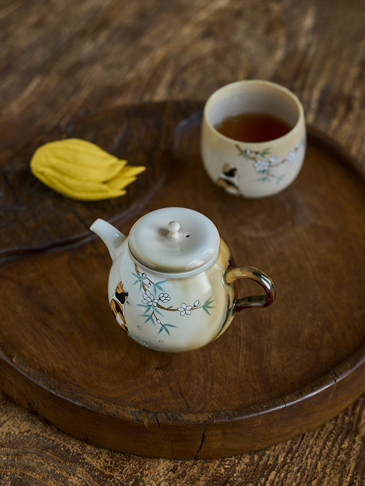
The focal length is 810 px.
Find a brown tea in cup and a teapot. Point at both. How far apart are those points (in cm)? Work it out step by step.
Brown tea in cup: pixel (253, 127), depth ≈ 67.2 cm
Teapot: pixel (176, 280), depth ≈ 51.1 cm
Offset in the image plane ≈ 13.5 cm
Depth offset = 67.2 − 51.1 = 16.1 cm
Total distance = √(offset in the image plane² + depth offset²) = √(13.5² + 16.1²) = 21.0 cm
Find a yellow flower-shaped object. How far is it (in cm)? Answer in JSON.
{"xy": [82, 169], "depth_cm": 65.1}
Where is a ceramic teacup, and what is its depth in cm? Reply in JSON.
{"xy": [254, 155], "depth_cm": 62.2}
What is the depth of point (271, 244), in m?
0.64
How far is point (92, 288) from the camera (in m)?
0.61
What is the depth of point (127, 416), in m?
0.53
